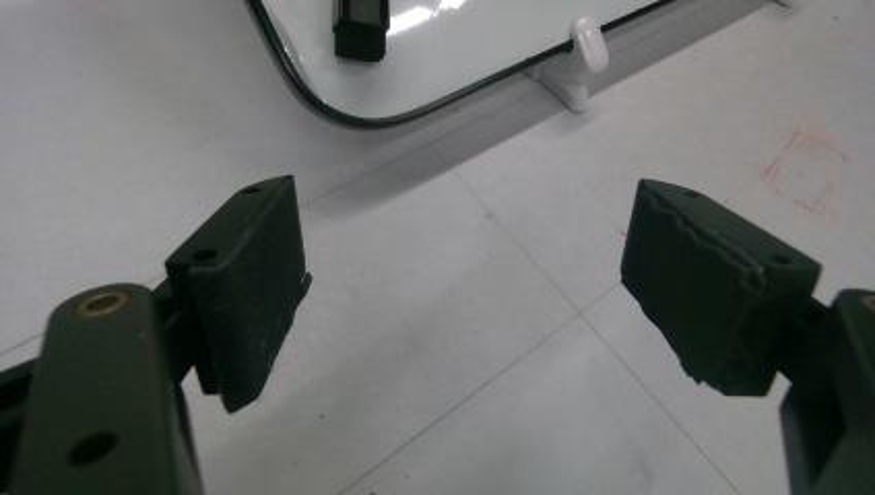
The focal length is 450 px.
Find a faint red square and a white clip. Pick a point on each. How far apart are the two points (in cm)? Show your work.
Faint red square: pixel (803, 172), depth ≈ 19.9 cm
White clip: pixel (560, 73), depth ≈ 19.9 cm
Difference in the image plane ≈ 11.8 cm
Depth difference = 19.9 - 19.9 = 0.0 cm
Distance = √(difference in the image plane² + depth difference²) = √(11.8² + 0.0²) = 11.8 cm
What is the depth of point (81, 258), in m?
0.154
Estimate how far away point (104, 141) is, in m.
0.181
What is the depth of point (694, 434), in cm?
14.0
